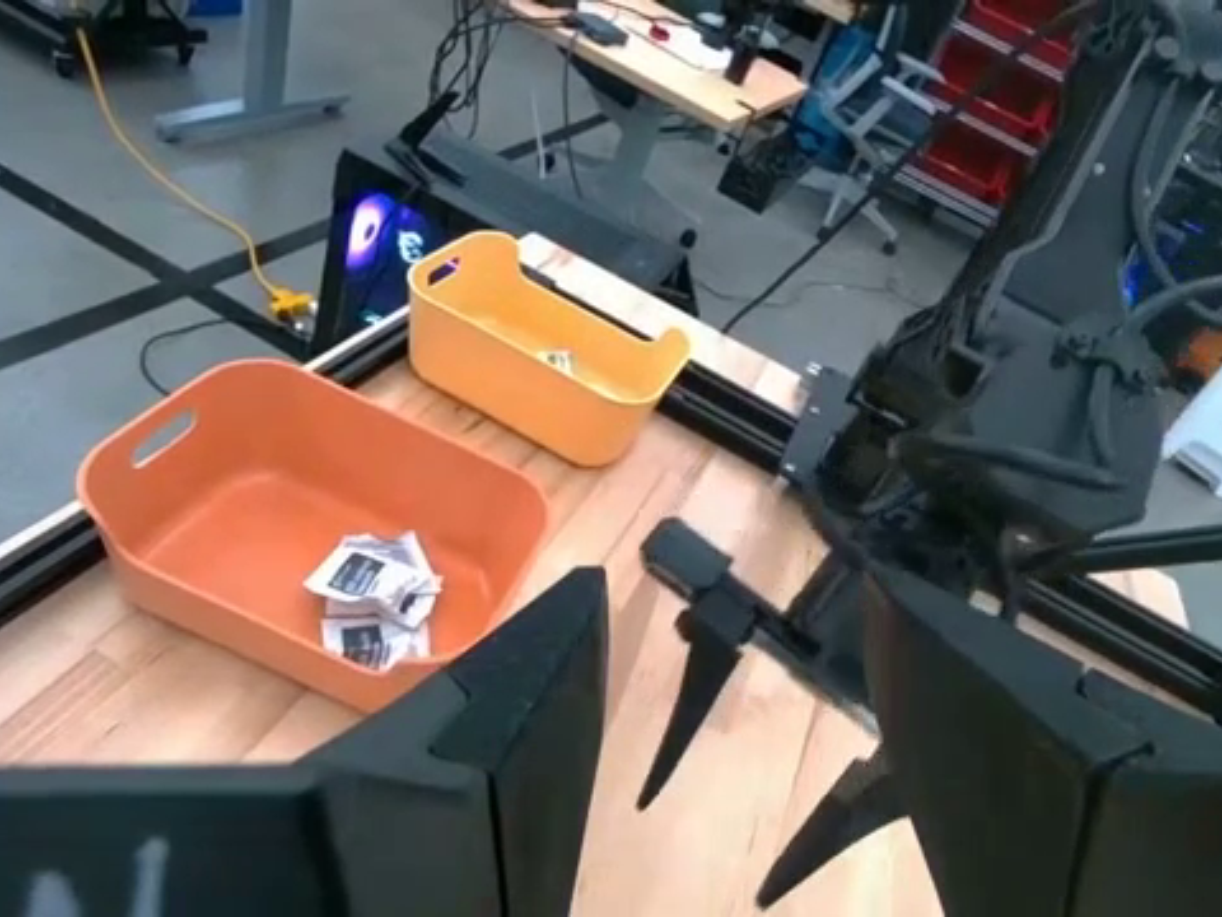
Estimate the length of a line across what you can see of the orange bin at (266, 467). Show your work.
Physical size ≈ 15.1 cm
Edge pixels: (242, 652), (361, 398)
Size in pixels = √((361 - 242)² + (652 - 398)²) = 280 px
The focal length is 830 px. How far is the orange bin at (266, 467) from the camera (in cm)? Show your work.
Distance from the camera = focal length · physical size / size in pixels = 830 · 15.1 / 280 = 44.8 cm
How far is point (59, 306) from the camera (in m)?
1.69
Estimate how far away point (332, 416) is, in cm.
47.6
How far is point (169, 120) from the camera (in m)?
2.30
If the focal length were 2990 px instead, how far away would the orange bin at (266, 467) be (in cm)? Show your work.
Distance from the camera = focal length · physical size / size in pixels = 2990 · 15.1 / 280 = 161.2 cm
